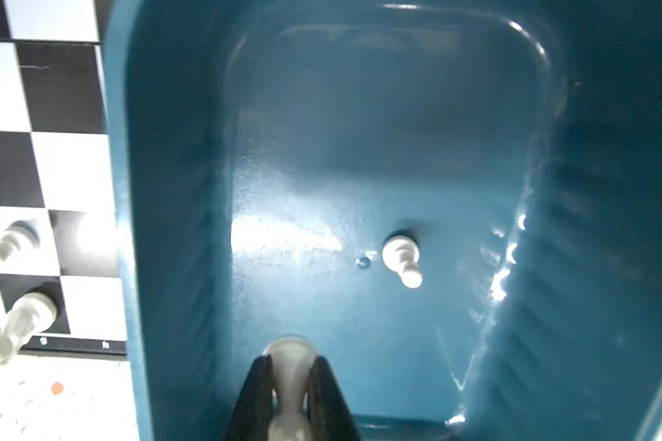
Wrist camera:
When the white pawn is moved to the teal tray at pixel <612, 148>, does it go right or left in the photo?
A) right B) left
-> A) right
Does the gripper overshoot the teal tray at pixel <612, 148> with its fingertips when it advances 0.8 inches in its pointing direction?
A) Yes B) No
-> B) No
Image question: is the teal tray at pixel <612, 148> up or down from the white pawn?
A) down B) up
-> B) up
